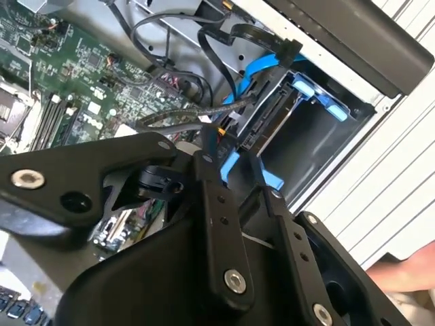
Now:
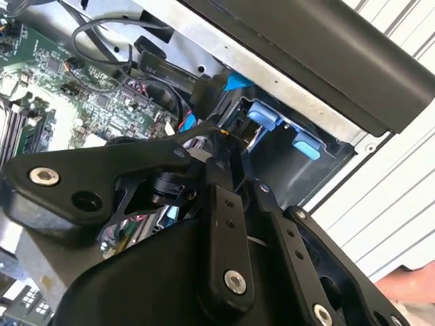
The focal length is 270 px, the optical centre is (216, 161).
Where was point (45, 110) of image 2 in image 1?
[81, 101]
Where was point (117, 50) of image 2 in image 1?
[151, 49]
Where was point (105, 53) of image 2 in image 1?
[141, 51]
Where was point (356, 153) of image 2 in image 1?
[376, 112]
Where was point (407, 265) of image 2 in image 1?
[396, 256]
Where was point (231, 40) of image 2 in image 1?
[290, 23]
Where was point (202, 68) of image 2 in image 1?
[241, 56]
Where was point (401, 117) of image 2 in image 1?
[409, 82]
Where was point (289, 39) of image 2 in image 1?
[332, 22]
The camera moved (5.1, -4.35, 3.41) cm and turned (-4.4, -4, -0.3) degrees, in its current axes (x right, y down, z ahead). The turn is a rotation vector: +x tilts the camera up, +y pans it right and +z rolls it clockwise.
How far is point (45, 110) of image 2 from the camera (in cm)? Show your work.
Same point in image 1: (81, 101)
Lens distortion: small
With the camera's turn undone = (81, 101) rotated by (4.4, 4, 0.3) degrees = (102, 80)
Shift in x = 102 - 45 = 57 px
Pixels from centre = 102 - 216 = -114 px
Depth = (focal length * move right - pixels from centre * move ahead) / shift = (270 * 5.1 - (-114) * 3.41) / 57 = (1377 - (-388.74)) / 57 = 1765.74 / 57 = 31.0 cm
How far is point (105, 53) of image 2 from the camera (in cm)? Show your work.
Same point in image 1: (141, 51)
Lens distortion: small
With the camera's turn undone = (141, 51) rotated by (4.4, 4, 0.3) degrees = (159, 28)
Shift in x = 159 - 105 = 54 px
Pixels from centre = 159 - 216 = -57 px
Depth = (focal length * move right - pixels from centre * move ahead) / shift = (270 * 5.1 - (-57) * 3.41) / 54 = (1377 - (-194.37)) / 54 = 1571.37 / 54 = 29.1 cm
